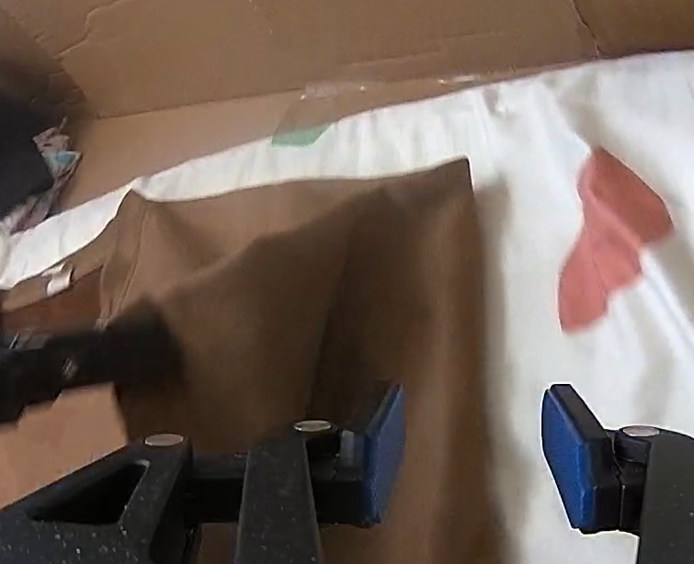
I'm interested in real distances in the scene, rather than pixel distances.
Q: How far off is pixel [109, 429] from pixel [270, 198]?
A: 14.5 cm
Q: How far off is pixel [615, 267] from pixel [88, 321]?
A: 30.3 cm
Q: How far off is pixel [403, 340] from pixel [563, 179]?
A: 9.0 cm
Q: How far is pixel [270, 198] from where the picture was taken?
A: 34.6 cm
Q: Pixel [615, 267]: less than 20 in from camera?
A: Yep
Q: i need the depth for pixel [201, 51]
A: 47.7 cm
